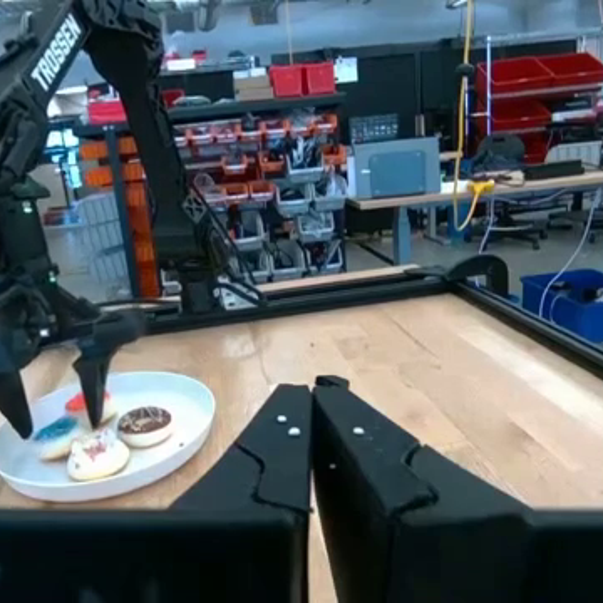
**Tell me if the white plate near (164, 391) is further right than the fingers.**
no

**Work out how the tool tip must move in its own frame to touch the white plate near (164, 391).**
left by 100 mm; down by 215 mm; forward by 376 mm

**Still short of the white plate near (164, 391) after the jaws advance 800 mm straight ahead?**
no

